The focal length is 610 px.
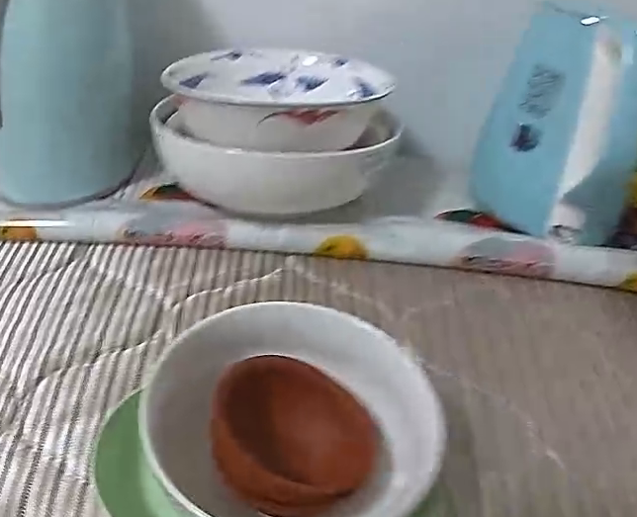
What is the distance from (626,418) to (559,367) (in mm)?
58

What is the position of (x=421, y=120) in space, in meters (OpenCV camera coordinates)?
(0.100, -0.142, 0.597)

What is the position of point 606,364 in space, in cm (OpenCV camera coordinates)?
(20.3, 6.8, 39.2)

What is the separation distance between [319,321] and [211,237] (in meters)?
0.177

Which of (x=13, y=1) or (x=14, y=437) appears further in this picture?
(x=13, y=1)

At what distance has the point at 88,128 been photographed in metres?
0.452

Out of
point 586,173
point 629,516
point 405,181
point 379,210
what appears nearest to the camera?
point 629,516

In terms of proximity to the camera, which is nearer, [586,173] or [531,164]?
[586,173]

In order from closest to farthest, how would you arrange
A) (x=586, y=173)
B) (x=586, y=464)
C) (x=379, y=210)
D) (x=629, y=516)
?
(x=629, y=516) < (x=586, y=464) < (x=586, y=173) < (x=379, y=210)

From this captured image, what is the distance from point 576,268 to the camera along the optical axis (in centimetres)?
44.7

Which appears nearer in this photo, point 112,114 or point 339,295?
point 339,295

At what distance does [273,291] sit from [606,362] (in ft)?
0.783

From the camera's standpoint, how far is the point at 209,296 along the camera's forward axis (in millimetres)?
401

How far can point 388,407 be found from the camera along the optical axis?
0.261 metres

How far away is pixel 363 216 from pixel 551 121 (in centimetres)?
16.8

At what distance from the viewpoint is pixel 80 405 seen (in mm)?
317

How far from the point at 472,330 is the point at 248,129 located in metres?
0.205

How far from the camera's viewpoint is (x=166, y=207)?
1.505 feet

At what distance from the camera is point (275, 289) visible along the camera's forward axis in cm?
41.1

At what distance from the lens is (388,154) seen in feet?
1.475

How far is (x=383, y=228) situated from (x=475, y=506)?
0.221 meters

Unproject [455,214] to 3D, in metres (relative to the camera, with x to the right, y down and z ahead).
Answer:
(0.118, -0.041, 0.526)

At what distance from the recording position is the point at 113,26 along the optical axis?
1.427 ft
